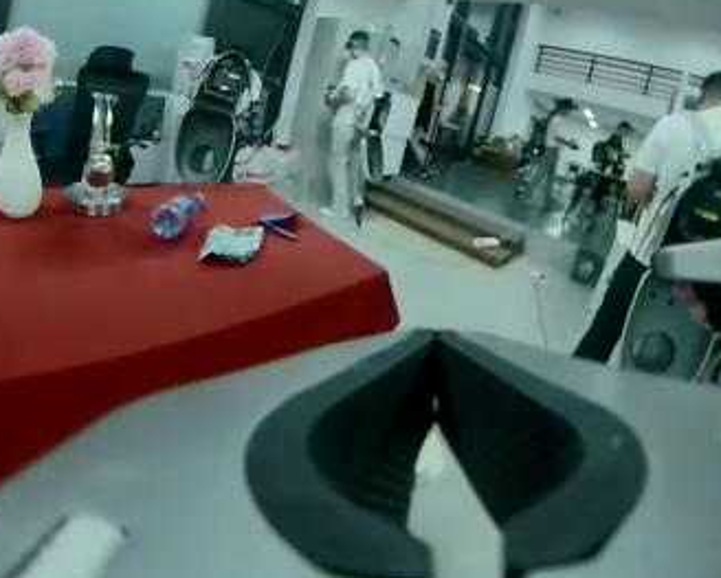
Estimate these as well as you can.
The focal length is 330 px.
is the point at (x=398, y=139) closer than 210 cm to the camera No
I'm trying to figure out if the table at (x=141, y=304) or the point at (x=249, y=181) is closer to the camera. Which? The table at (x=141, y=304)
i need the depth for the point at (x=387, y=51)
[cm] Roughly 285 cm
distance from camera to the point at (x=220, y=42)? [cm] Roughly 243 cm
